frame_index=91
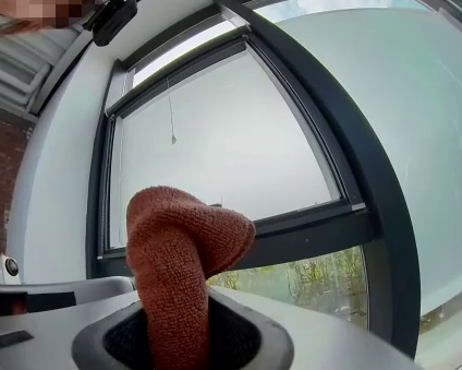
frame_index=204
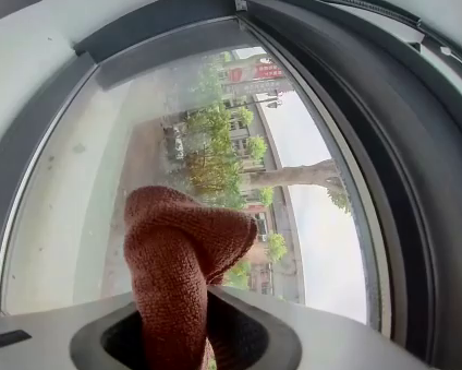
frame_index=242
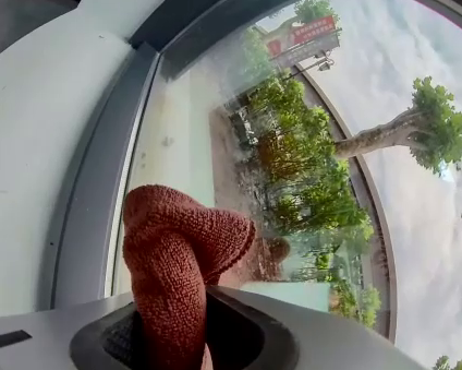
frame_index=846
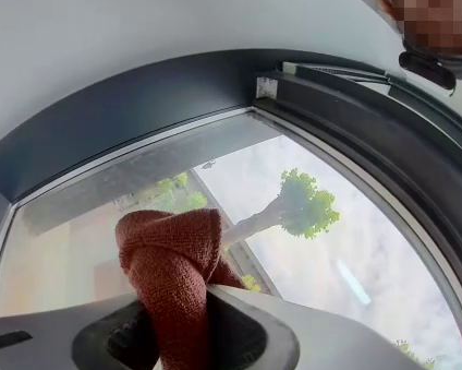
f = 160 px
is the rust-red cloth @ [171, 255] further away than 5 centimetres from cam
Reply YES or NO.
YES
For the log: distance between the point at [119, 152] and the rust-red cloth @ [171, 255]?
Roughly 26.9 centimetres
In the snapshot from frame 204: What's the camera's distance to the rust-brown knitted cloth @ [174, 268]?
Roughly 6.1 centimetres
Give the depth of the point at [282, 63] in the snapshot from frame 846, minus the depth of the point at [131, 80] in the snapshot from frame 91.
-67.3 centimetres
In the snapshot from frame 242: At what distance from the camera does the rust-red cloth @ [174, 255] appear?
Roughly 6.6 centimetres
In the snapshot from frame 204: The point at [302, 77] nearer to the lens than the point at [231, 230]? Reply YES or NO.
NO
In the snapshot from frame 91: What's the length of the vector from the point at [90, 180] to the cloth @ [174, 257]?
Roughly 82.0 centimetres
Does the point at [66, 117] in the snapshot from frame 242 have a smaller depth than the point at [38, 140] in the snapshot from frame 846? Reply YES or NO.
NO
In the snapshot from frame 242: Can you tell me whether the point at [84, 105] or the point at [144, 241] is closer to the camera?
The point at [144, 241]
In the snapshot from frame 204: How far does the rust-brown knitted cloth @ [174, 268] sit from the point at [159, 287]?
Roughly 1.1 centimetres
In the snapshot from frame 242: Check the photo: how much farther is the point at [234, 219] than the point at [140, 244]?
Roughly 3.1 centimetres
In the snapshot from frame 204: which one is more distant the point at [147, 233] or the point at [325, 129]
The point at [325, 129]
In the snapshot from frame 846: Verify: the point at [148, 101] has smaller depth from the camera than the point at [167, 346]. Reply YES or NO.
NO
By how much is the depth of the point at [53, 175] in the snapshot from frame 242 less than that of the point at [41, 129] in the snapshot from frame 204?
7.0 centimetres
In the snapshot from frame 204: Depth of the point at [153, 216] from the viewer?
Roughly 6.8 centimetres
